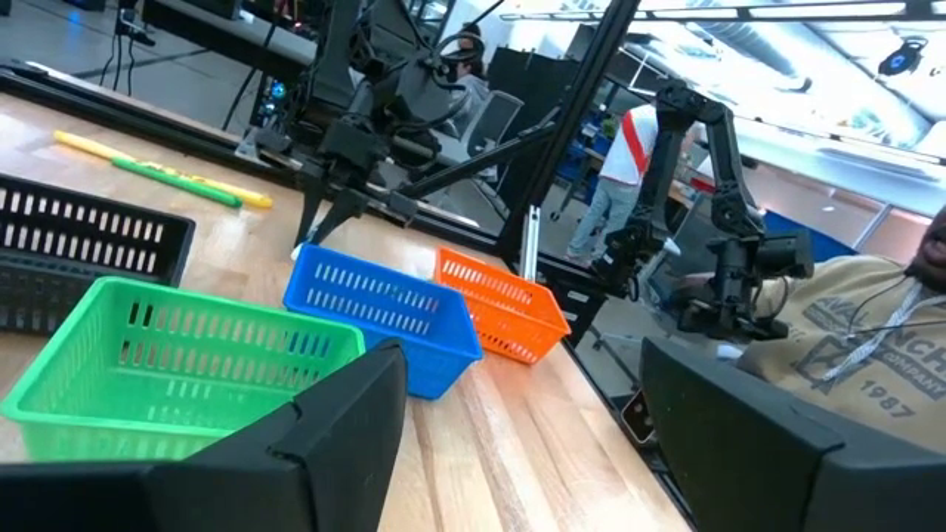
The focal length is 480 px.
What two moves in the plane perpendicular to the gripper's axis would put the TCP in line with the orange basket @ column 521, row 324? right by 0.033 m / down by 0.163 m
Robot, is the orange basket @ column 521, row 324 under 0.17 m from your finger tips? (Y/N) N
